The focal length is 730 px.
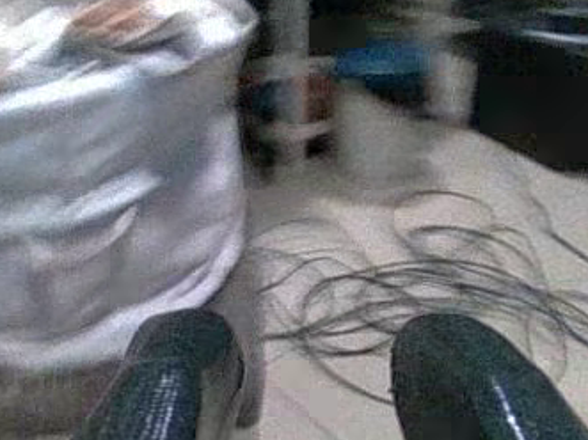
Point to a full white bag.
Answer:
[41, 151]

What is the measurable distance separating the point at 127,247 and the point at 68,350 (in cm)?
10.9

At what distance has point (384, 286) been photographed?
1.363 m

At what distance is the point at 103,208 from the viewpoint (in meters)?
0.573

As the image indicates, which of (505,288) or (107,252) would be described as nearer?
(107,252)

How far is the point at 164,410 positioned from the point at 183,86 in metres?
0.514

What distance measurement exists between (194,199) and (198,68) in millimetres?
149

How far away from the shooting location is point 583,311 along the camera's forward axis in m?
1.294

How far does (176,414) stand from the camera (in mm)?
71

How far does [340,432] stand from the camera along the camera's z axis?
1.061 m

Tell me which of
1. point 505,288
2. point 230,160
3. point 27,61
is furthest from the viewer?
point 505,288

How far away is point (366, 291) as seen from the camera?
1.349 m

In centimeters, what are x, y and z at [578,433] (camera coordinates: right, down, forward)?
(2.8, 2.1, 7.1)

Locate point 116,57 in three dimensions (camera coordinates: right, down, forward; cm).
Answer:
(-13.1, -11.9, 53.7)

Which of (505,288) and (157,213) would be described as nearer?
(157,213)

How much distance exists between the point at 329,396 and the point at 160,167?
63.3cm

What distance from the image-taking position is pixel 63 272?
583mm

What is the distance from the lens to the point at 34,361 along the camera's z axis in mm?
618
